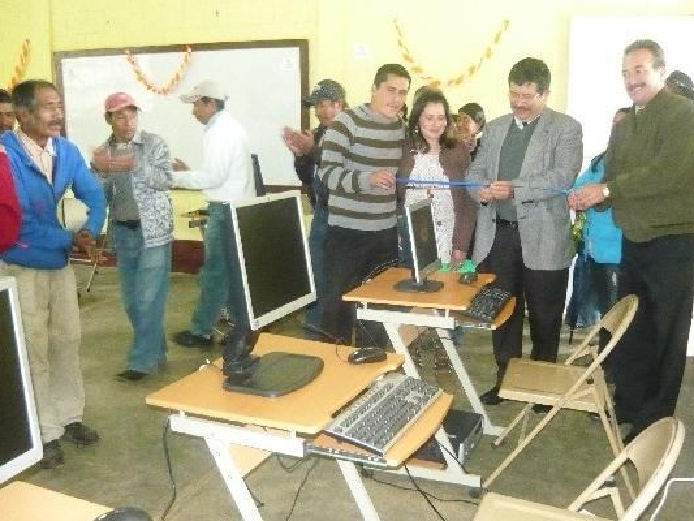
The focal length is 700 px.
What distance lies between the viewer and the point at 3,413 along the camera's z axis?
1241 millimetres

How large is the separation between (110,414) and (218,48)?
12.1ft

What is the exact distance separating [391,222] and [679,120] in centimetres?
130

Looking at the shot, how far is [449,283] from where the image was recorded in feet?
9.82

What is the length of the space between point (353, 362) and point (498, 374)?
184 centimetres

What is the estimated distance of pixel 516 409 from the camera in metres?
3.45

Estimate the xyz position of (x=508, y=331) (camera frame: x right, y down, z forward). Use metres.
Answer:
(0.80, 0.35, 3.47)

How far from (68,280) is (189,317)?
7.49 feet

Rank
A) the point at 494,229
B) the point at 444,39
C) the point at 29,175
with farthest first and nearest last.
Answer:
the point at 444,39 → the point at 494,229 → the point at 29,175

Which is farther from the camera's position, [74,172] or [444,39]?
[444,39]

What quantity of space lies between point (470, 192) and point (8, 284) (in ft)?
7.85

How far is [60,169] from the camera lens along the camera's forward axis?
282cm

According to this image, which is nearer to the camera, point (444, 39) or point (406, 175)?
point (406, 175)

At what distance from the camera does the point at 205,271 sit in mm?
4336

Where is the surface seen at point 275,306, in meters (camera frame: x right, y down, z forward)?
(-0.20, 0.13, 1.98)

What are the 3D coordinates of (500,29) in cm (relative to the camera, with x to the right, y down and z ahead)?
(113, -170, 512)

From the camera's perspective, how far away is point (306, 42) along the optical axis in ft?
18.8

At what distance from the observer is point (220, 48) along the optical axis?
19.7ft

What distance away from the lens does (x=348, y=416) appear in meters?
1.70

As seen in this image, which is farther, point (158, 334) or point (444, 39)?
point (444, 39)

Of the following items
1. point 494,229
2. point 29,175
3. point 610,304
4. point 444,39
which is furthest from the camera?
point 444,39

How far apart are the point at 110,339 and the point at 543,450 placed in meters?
2.92

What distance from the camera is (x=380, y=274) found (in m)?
3.16
